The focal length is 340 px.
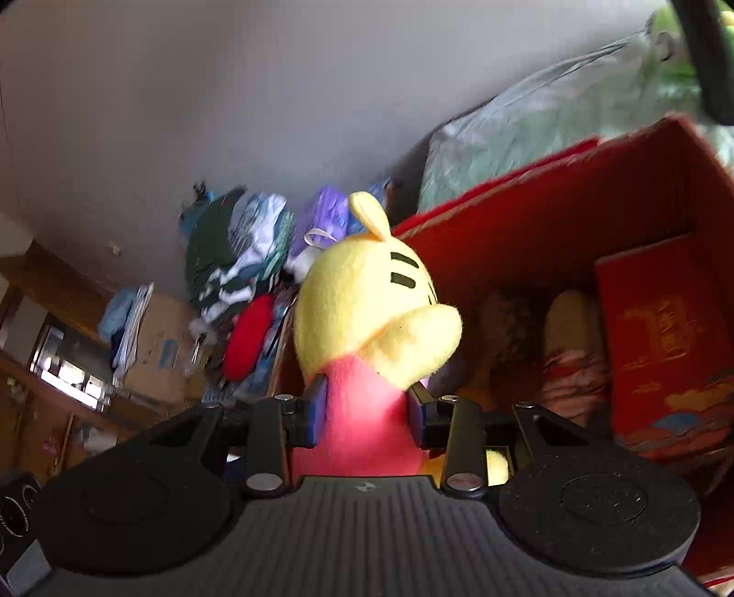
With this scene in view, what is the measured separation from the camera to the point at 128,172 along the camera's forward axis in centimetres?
83.1

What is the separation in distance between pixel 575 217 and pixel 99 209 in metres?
1.512

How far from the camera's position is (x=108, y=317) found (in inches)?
40.18

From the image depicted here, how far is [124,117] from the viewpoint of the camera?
0.638 meters

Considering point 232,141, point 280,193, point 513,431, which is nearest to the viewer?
point 513,431

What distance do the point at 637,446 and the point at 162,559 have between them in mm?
204

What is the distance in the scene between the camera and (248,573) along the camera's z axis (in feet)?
0.115

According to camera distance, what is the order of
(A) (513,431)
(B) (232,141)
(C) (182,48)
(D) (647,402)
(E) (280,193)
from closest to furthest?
(A) (513,431) → (D) (647,402) → (C) (182,48) → (B) (232,141) → (E) (280,193)

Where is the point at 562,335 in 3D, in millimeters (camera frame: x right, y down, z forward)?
(131, 25, 204)

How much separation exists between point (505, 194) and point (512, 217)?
1.8 cm

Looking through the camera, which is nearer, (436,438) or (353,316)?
(436,438)

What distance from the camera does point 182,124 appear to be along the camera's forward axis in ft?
2.159

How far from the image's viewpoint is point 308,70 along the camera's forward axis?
0.518 metres

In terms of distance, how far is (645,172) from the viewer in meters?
0.133

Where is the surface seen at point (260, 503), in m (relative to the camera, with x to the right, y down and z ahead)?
(-0.019, 0.036, 0.051)

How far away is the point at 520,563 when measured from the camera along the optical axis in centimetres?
3.6

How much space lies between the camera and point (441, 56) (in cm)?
44.9

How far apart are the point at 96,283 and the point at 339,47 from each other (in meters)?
2.234

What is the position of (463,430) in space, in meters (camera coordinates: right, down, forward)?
(0.023, 0.031, 0.075)

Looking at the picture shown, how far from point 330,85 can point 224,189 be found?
1.489ft

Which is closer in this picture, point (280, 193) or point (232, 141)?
point (232, 141)

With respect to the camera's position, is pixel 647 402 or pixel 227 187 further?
pixel 227 187

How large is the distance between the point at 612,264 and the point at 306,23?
1.867ft
